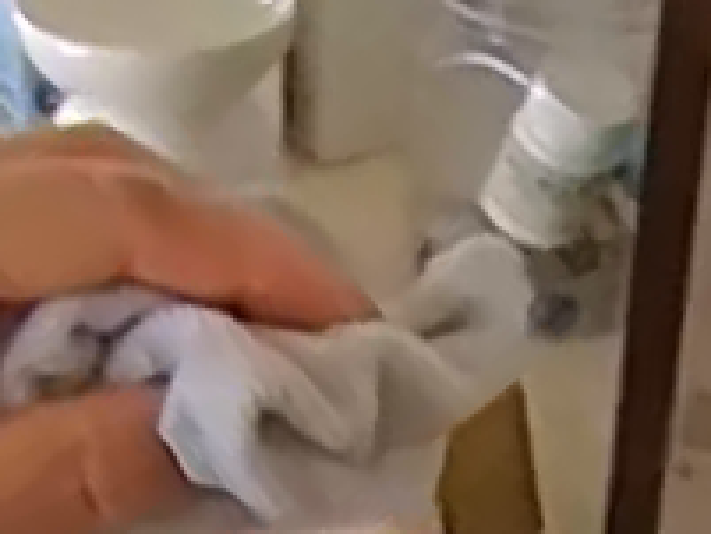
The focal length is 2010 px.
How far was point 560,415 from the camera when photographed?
0.503 metres

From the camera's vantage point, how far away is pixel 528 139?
0.528 metres

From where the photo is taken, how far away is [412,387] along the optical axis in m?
0.309

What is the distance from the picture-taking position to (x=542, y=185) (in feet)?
1.723

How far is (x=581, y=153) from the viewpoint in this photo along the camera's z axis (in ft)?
1.720

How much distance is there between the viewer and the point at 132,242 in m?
0.308

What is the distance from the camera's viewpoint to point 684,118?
0.397 m

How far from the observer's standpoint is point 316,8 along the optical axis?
61.3cm

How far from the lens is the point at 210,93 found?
0.522m
